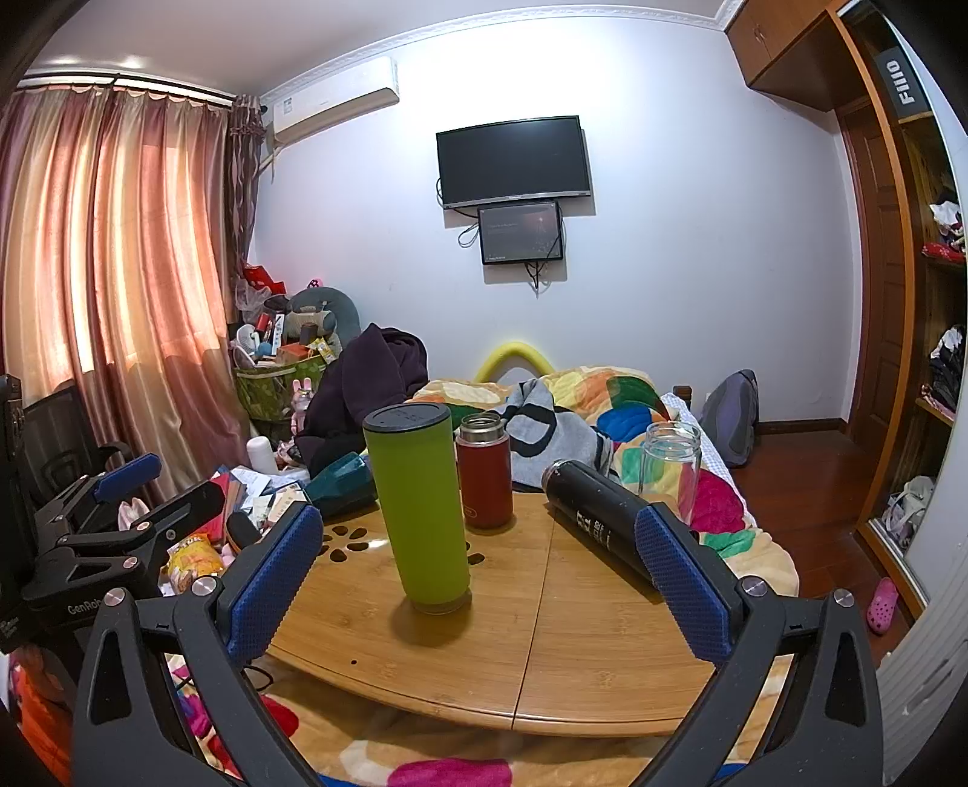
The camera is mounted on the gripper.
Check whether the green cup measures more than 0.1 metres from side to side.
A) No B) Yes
A
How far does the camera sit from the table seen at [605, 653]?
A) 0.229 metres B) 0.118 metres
A
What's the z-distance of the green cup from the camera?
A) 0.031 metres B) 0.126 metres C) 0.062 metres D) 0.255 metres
D
